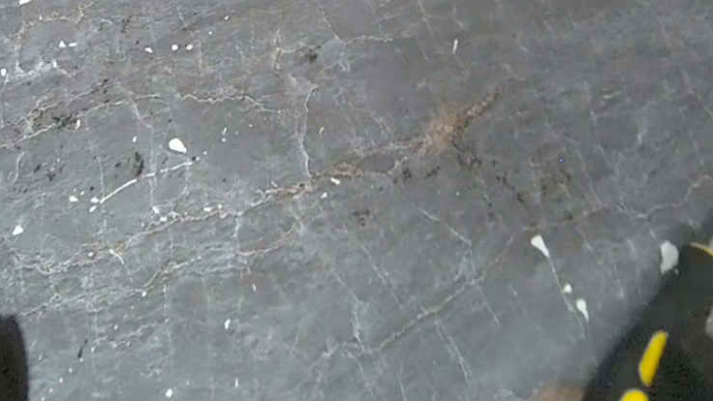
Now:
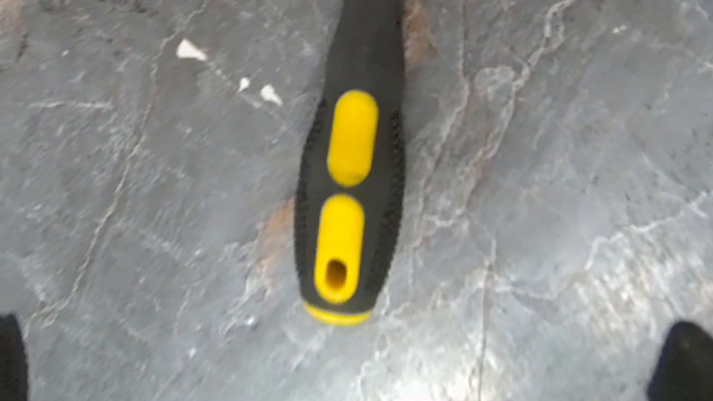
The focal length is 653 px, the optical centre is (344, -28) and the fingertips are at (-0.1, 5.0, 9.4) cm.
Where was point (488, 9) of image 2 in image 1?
out of view
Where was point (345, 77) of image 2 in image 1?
[668, 321]
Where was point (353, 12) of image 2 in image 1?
[683, 288]
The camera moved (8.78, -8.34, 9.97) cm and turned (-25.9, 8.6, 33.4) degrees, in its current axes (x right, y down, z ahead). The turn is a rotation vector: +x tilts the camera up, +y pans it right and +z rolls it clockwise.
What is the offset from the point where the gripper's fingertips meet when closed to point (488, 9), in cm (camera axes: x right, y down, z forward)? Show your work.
In image 1: out of view, so can't triangulate
Depth ≈ 16.3 cm
Right of the camera = (x - centre x) · depth / focal length = (488 - 344) · 16.3 / 653 = 3.6 cm
Down from the camera = (y - centre y) · depth / focal length = (9 - (-28)) · 16.3 / 653 = 0.9 cm
From the fingertips = (right, down, depth) - fingertips = (3.6, 0.9, 16.3) - (-0.1, 5.0, 9.4) = (3.7, -4.1, 6.9) cm
Would the fingertips close on that exact spot? no
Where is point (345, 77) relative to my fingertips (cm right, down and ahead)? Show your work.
In image 1: (668, 321)
Lens distortion: small, but non-square pixels can throw off triangulation
Depth ≈ 15.1 cm
Right of the camera = (x - centre x) · depth / focal length = (345 - 344) · 15.1 / 653 = 0.0 cm
Down from the camera = (y - centre y) · depth / focal length = (77 - (-28)) · 15.1 / 653 = 2.4 cm
From the fingertips = (right, down, depth) - fingertips = (0.0, 2.4, 15.1) - (-0.1, 5.0, 9.4) = (0.1, -2.6, 5.7) cm
Would the fingertips close on that exact spot? no
